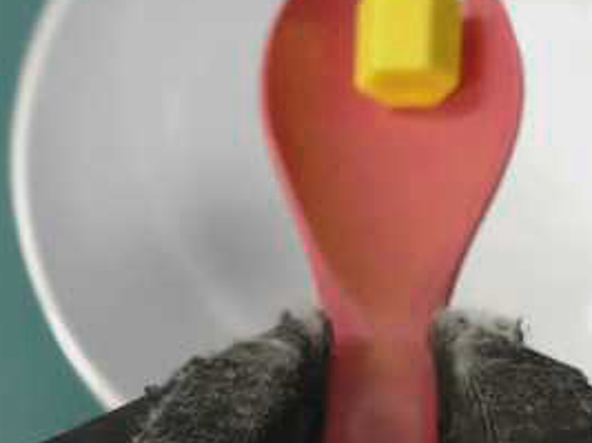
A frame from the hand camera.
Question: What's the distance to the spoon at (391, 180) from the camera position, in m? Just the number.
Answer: 0.174

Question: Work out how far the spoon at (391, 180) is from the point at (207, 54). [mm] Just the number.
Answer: 131

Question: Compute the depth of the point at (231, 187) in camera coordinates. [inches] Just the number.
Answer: 12.0

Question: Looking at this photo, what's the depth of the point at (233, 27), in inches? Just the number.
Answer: 11.8

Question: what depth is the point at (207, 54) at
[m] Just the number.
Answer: 0.299

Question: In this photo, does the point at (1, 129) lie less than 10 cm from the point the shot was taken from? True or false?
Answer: false

